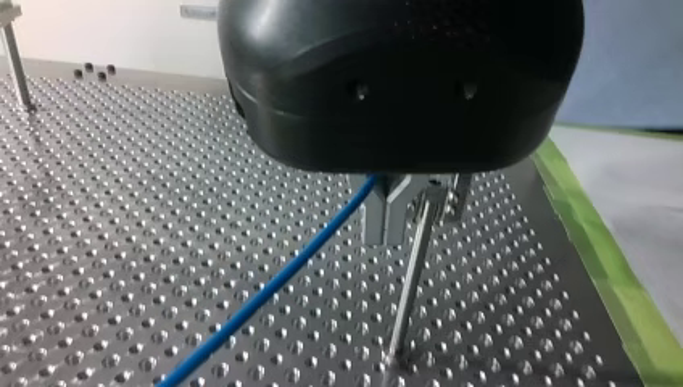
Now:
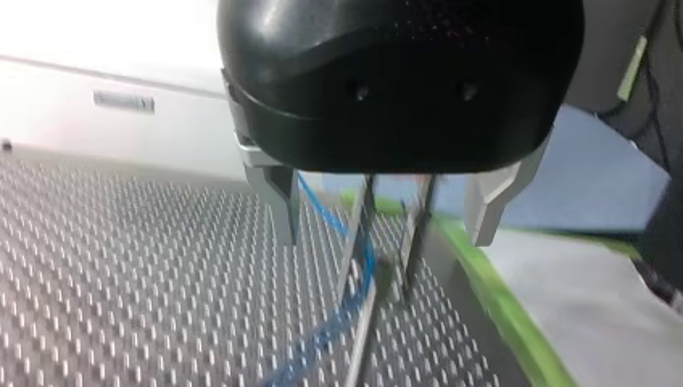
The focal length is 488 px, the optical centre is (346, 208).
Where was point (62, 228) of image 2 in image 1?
[164, 141]
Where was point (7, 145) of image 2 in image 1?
[111, 68]
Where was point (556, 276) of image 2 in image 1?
[640, 178]
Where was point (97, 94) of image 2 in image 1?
[183, 7]
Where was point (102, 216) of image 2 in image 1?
[197, 131]
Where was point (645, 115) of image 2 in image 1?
out of view
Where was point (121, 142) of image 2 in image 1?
[208, 55]
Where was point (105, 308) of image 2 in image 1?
[206, 212]
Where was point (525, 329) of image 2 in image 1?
[595, 231]
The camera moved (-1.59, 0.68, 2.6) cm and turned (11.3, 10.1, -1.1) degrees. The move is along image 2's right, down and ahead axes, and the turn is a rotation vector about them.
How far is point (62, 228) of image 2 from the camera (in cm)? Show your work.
Match in image 1: (164, 141)
Lens distortion: small
With the camera's turn undone = (164, 141) rotated by (-11.3, -10.1, 1.1) degrees = (60, 232)
Parallax in y = 232 − 228 = 4 px, too small to triangulate
Depth by eye ≈ 43.4 cm
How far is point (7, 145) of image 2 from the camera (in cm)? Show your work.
Match in image 1: (111, 68)
Lens distortion: small
With the camera's turn undone = (111, 68) rotated by (-11.3, -10.1, 1.1) degrees = (8, 153)
Parallax in y = 153 − 145 = 8 px, too small to triangulate
Depth by eye ≈ 59.4 cm
